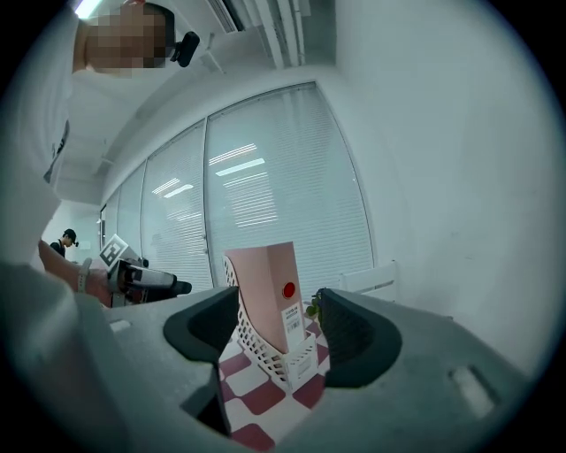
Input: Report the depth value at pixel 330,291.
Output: 8 centimetres
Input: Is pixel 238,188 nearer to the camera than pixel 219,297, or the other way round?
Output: pixel 219,297
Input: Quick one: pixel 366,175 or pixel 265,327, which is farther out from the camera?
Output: pixel 366,175
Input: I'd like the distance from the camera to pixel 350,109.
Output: 73 centimetres
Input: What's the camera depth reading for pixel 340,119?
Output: 74 centimetres
